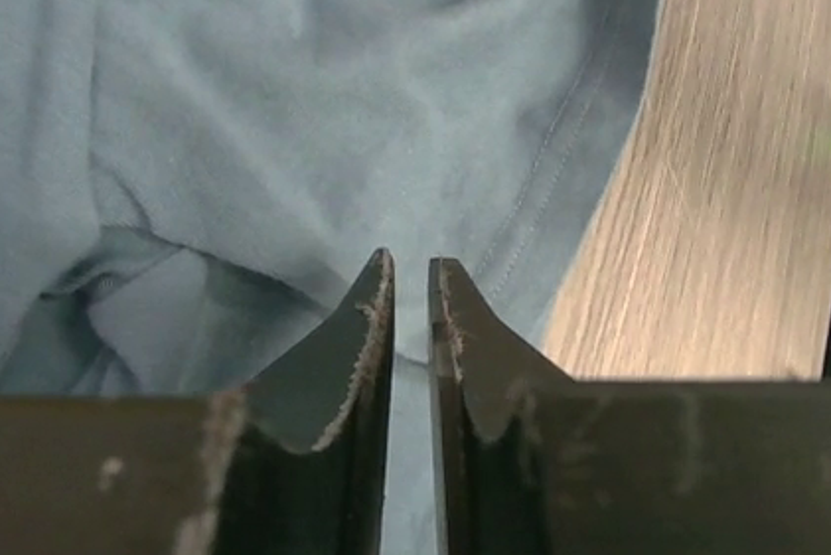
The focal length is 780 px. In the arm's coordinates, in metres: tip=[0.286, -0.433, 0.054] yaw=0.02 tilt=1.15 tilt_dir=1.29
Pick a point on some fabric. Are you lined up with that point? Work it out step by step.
Fabric: pixel (204, 0)
Going straight down, the gripper lands at: (349, 275)
Gap right in the image ≈ -0.036 m
Gap up in the image ≈ 0.055 m
Image right, in the arm's axes = (cos(yaw), sin(yaw)) = (cos(0.02), sin(0.02)) = (1.000, 0.020)
Image up, in the arm's axes = (-sin(yaw), cos(yaw)) = (-0.020, 1.000)
Move = gap right × image right + gap up × image up = -0.036 × (1.000, 0.020) + 0.055 × (-0.020, 1.000) = (-0.037, 0.054) m
New position = tip + move = (0.286, -0.433) + (-0.037, 0.054) = (0.249, -0.379) m
Length of the move = √((-0.037)² + 0.054²) = 0.065 m
Lined up (within 0.02 m)? 0.065 ≥ 0.02, so no
